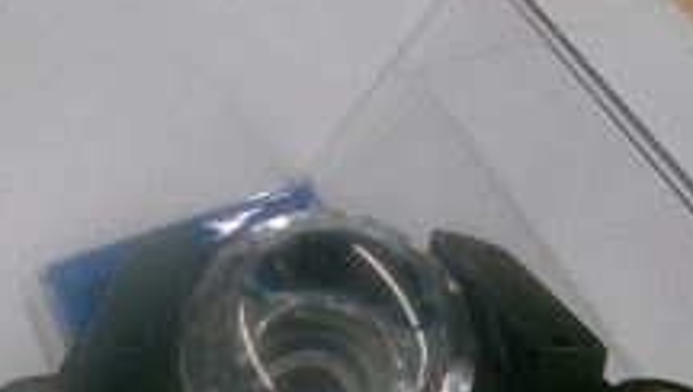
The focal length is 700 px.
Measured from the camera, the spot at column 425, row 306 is nine centimetres away.
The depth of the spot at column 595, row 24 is thirty-three centimetres.
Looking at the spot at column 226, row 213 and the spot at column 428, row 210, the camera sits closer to the spot at column 226, row 213.
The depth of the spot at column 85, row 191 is twenty-two centimetres.
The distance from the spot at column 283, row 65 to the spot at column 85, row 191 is nine centimetres.
